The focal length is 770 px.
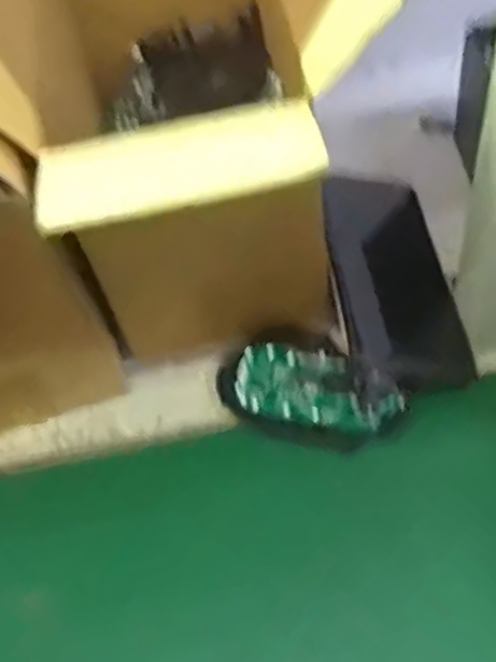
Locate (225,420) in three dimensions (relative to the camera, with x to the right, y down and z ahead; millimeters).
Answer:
(-13, 56, 474)

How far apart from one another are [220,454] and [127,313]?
0.140m

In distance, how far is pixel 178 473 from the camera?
55.2 centimetres

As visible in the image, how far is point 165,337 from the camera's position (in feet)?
1.596

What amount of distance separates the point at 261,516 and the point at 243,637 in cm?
8.9

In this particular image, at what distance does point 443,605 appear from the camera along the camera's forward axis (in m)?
0.507

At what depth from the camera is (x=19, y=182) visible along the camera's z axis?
0.354 m

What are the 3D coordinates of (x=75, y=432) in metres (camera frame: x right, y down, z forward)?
(-0.105, 0.064, 0.482)

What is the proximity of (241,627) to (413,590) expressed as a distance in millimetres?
128

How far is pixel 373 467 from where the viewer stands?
549 mm

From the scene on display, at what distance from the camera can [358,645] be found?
1.713 feet

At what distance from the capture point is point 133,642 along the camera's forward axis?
21.36 inches

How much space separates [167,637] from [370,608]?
148 millimetres

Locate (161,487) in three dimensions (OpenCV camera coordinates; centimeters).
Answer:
(-6.1, 11.3, 55.3)

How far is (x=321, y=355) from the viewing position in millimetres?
464

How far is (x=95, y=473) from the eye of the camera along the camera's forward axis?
54.3 centimetres
